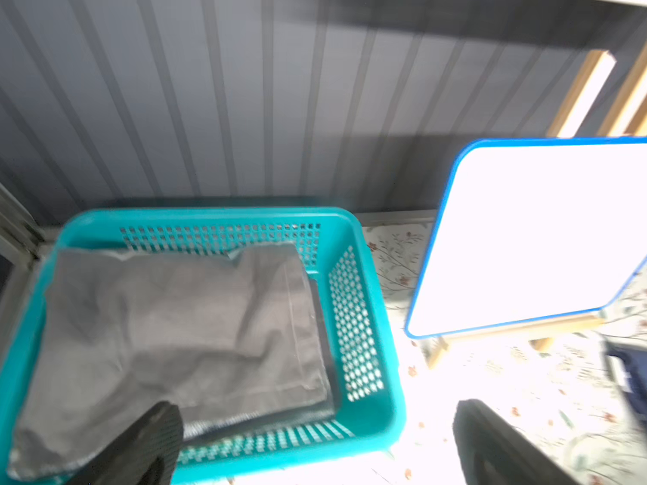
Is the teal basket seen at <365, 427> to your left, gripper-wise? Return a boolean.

false

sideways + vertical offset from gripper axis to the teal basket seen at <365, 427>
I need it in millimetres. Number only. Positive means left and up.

(-50, -184)

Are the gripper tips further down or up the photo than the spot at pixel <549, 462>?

up

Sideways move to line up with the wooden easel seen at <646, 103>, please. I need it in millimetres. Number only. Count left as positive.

-273

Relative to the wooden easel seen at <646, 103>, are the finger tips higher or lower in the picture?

lower

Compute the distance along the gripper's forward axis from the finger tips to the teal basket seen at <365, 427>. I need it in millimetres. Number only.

116

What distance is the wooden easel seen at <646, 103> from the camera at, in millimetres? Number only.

237

